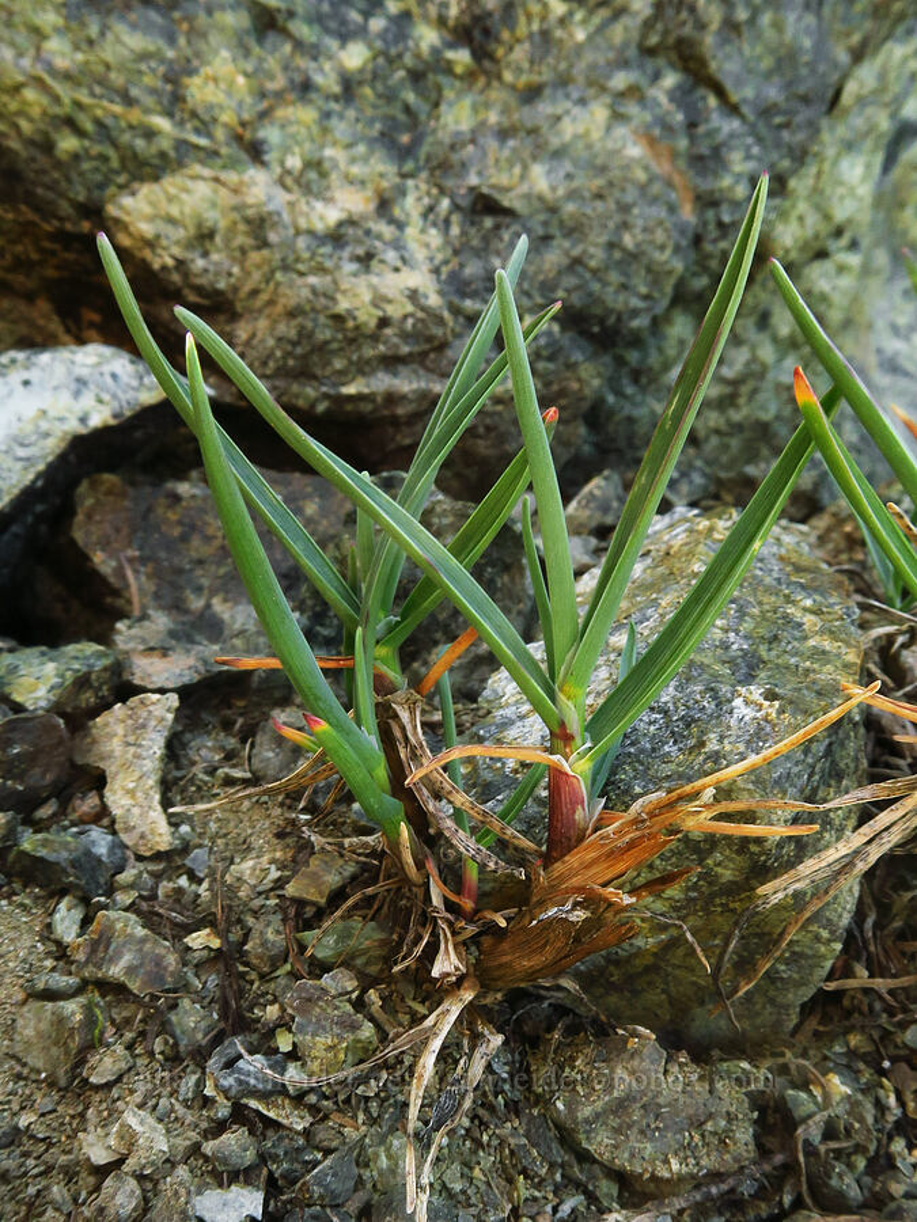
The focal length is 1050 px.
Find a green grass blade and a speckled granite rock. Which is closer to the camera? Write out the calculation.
Green grass blade: at (663, 450), depth ≈ 19.2 cm
Speckled granite rock: at (707, 735), depth ≈ 23.7 cm
Comparison: 19.2 < 23.7
Answer: green grass blade
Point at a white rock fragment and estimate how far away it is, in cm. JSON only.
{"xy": [133, 767], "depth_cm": 25.6}
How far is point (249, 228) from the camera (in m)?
0.34
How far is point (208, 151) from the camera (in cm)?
32.6
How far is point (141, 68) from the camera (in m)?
0.32
